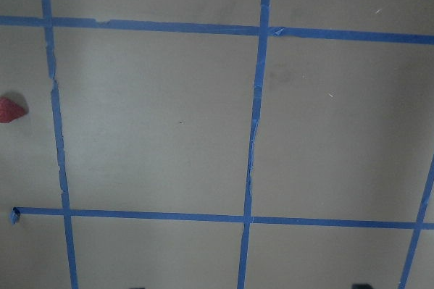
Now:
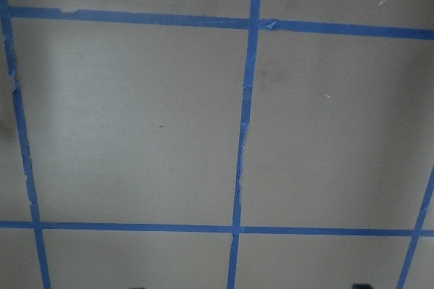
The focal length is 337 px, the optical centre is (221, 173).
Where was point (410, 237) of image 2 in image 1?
[412, 230]
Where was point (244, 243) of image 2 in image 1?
[254, 233]
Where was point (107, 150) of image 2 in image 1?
[131, 143]
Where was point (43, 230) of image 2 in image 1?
[72, 217]
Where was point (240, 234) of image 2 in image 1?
[251, 223]
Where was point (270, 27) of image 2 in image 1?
[278, 34]
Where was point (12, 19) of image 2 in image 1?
[54, 28]
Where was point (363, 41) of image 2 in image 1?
[362, 45]
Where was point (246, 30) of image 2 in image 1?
[257, 36]
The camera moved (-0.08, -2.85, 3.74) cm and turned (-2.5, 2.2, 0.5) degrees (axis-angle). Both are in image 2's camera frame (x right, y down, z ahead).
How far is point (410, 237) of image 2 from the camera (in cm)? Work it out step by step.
Match in image 1: (412, 230)
Lens distortion: small
Without the rotation = (412, 230) rotated by (2.5, -2.2, -0.5) degrees = (395, 212)
Disparity in y = 212 − 237 = -25 px
Pixels from centre = 212 − 173 = 39 px
Depth = (focal length × move down − pixels from centre × move ahead) / disparity = (337 × (-2.85) − 39 × 3.74) / (-25) = (-960.45 − 145.86) / (-25) = -1106.31 / (-25) = 44.3 cm
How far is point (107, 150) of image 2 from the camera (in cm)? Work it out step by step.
Match in image 1: (131, 143)
Lens distortion: small
Without the rotation = (131, 143) rotated by (2.5, -2.2, -0.5) degrees = (116, 129)
Disparity in y = 129 − 150 = -21 px
Pixels from centre = 129 − 173 = -44 px
Depth = (focal length × move down − pixels from centre × move ahead) / disparity = (337 × (-2.85) − (-44) × 3.74) / (-21) = (-960.45 − (-164.56)) / (-21) = -795.89 / (-21) = 37.9 cm
